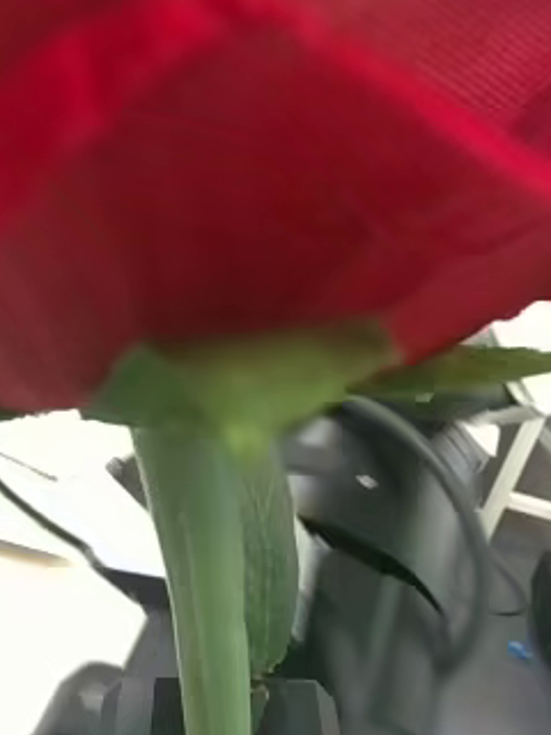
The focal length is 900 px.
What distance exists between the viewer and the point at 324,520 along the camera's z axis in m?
0.266

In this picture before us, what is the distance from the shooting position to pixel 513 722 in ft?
6.888

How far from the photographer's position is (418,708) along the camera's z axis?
9.86 inches

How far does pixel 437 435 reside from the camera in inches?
12.32

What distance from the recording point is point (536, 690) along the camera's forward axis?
2.244 m

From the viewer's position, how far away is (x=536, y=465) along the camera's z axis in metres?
3.420
